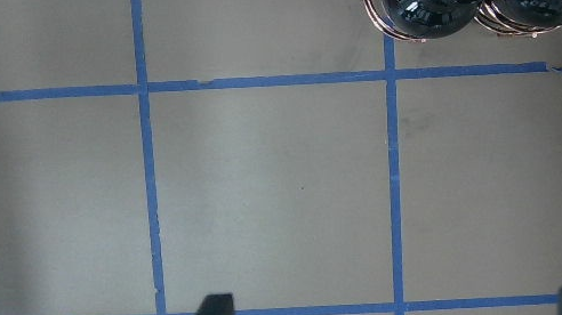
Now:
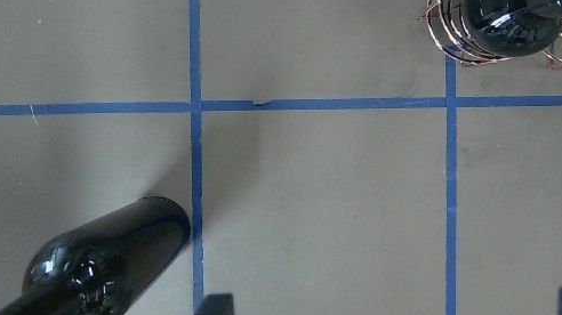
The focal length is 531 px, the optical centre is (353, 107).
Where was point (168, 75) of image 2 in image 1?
[114, 59]
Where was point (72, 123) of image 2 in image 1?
[26, 109]
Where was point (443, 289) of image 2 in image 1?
[390, 253]
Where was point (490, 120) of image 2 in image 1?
[429, 90]
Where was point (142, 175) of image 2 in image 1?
[96, 155]
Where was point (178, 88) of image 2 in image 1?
[124, 71]
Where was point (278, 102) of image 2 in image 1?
[221, 81]
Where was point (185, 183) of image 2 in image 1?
[138, 162]
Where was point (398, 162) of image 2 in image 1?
[341, 135]
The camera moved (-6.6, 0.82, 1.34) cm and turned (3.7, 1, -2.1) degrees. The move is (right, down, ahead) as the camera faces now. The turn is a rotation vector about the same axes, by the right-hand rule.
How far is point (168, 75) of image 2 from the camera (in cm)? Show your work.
Match in image 1: (114, 59)
Lens distortion: small
With the camera's turn undone = (114, 59) rotated by (-3.7, -1, 2.1) degrees = (105, 84)
Disparity in x = 105 − 168 = -63 px
Pixels from centre = 105 − 353 = -248 px
Depth = (focal length × move right − pixels from centre × move ahead) ÷ disparity = (531 × (-6.6) − (-248) × 1.34) ÷ (-63) = (-3504.6 − (-332.32)) ÷ (-63) = -3172.28 ÷ (-63) = 50.4 cm
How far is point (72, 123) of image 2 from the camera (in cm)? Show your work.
Match in image 1: (26, 109)
Lens distortion: small
With the camera's turn undone = (26, 109) rotated by (-3.7, -1, 2.1) degrees = (12, 131)
Disparity in x = 12 − 72 = -60 px
Pixels from centre = 12 − 353 = -341 px
Depth = (focal length × move right − pixels from centre × move ahead) ÷ disparity = (531 × (-6.6) − (-341) × 1.34) ÷ (-60) = (-3504.6 − (-456.94)) ÷ (-60) = -3047.66 ÷ (-60) = 50.8 cm
